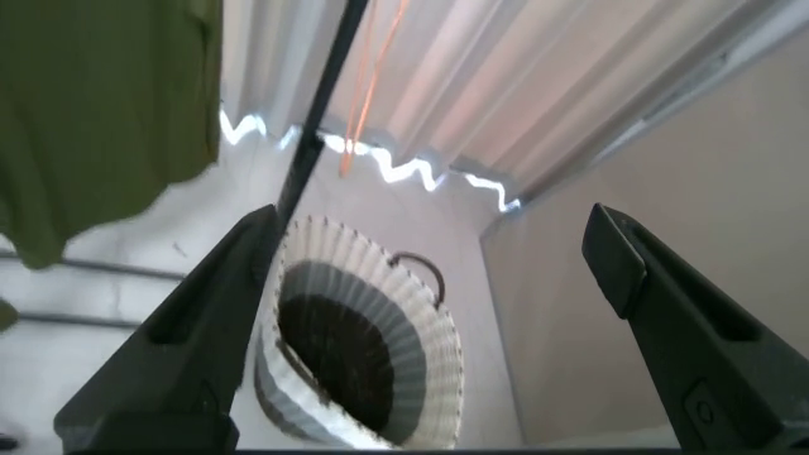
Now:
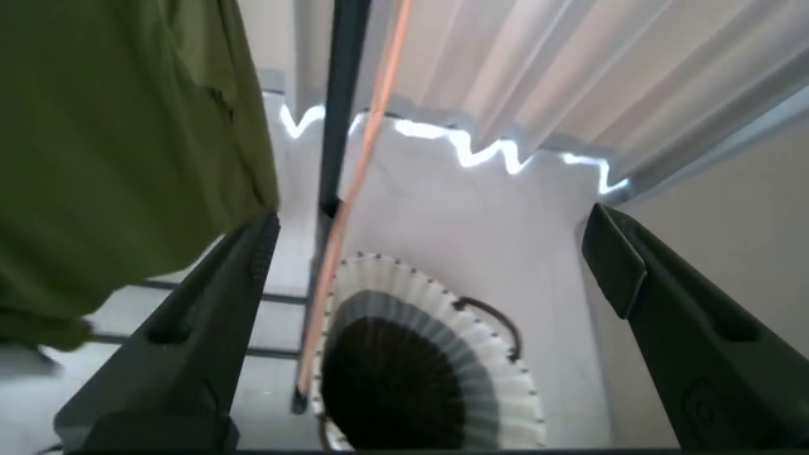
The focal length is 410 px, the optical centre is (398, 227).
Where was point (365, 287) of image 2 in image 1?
[309, 256]
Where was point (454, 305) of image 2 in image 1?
[389, 263]
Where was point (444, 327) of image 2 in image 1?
[378, 293]
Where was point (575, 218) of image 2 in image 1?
[480, 229]
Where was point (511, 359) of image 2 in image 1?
[435, 306]
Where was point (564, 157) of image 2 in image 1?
[469, 179]
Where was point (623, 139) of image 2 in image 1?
[517, 164]
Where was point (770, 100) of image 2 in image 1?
[614, 135]
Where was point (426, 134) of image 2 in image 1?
[354, 150]
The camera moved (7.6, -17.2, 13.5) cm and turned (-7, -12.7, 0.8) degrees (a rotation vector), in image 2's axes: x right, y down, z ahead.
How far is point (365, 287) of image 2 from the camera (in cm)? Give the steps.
In image 1: (309, 256)
Lens distortion: small
Corrected for the turn = (309, 256) rotated by (7, 12.7, -0.8) degrees = (401, 206)
Parallax in y = 206 − 287 = -81 px
Pixels from centre = 206 − 227 = -21 px
Depth = (focal length × move down − pixels from centre × move ahead) ÷ parallax = (410 × (-17.2) − (-21) × 13.5) ÷ (-81) = (-7052 − (-283.5)) ÷ (-81) = -6768.5 ÷ (-81) = 83.6 cm
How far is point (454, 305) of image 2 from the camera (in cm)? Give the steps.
In image 1: (389, 263)
Lens distortion: small
Corrected for the turn = (389, 263) rotated by (7, 12.7, -0.8) degrees = (481, 212)
Parallax in y = 212 − 305 = -93 px
Pixels from centre = 212 − 227 = -15 px
Depth = (focal length × move down − pixels from centre × move ahead) ÷ parallax = (410 × (-17.2) − (-15) × 13.5) ÷ (-93) = (-7052 − (-202.5)) ÷ (-93) = -6849.5 ÷ (-93) = 73.7 cm
